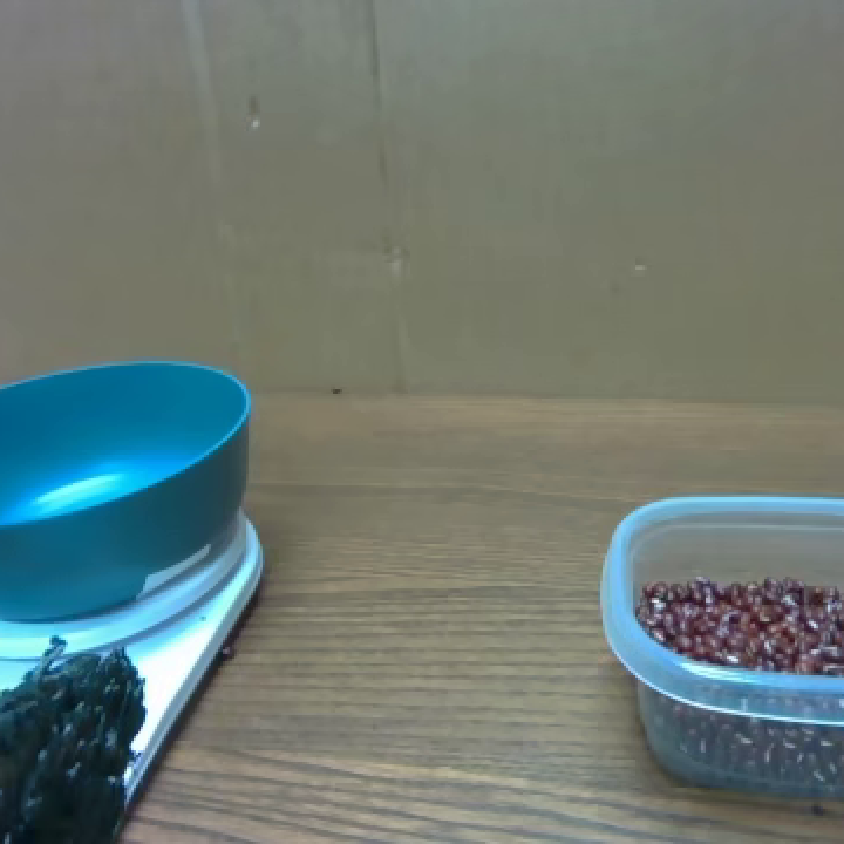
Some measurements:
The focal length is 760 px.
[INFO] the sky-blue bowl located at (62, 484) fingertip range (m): 0.411
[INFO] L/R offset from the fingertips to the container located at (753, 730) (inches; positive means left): -3.1
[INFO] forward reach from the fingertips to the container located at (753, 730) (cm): 11.7
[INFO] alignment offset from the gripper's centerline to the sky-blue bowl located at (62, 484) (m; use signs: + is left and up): [0.254, -0.136]
